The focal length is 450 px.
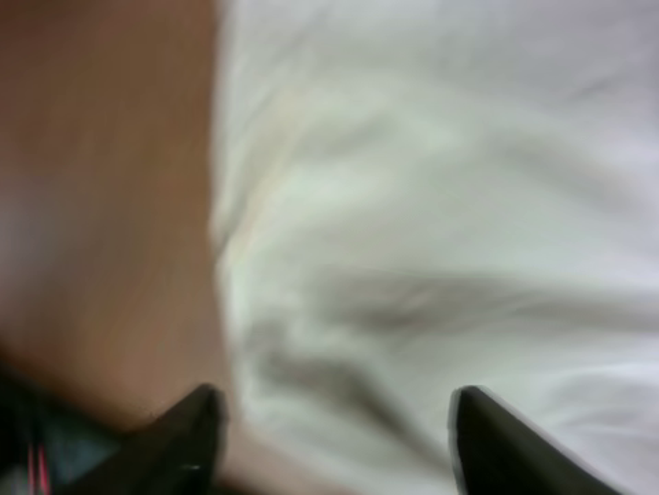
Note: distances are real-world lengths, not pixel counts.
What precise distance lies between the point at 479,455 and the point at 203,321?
25.5 cm

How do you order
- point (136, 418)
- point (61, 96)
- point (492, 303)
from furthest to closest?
point (136, 418), point (61, 96), point (492, 303)

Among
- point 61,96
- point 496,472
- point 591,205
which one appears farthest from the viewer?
point 61,96

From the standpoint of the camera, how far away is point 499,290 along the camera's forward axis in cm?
25.3

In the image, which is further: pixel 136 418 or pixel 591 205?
pixel 136 418

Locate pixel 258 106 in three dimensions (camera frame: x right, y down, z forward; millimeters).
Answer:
(-44, -87, 276)

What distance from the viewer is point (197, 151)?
0.960 ft

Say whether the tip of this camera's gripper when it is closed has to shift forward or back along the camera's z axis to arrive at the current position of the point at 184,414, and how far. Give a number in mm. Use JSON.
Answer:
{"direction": "back", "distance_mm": 18}

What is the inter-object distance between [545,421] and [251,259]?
0.20m

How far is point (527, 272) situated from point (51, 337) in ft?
1.14

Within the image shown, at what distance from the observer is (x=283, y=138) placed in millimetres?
275

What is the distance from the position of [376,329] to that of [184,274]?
0.14 metres

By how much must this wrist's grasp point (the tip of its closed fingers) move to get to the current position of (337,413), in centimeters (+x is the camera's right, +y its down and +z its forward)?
(0.4, 7.2, 19.2)

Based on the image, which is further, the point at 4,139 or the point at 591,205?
the point at 4,139

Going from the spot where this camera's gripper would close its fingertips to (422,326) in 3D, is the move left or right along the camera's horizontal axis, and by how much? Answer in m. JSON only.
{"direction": "right", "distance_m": 0.055}

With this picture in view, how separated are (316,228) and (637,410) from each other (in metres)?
0.21

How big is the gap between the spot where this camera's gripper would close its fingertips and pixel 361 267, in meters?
0.18

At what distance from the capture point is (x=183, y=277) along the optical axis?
12.13 inches

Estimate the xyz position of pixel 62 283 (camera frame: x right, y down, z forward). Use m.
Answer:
(-0.202, 0.027, 0.338)

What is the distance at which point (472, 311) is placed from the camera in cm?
25.9

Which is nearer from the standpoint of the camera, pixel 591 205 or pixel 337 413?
pixel 591 205

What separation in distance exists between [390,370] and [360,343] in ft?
0.08

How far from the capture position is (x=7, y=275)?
13.84 inches

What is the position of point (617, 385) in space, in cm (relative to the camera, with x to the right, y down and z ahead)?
(16.0, 7.7, 24.3)

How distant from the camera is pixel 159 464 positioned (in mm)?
65

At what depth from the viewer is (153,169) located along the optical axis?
0.30 meters

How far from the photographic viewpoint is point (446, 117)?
248 mm
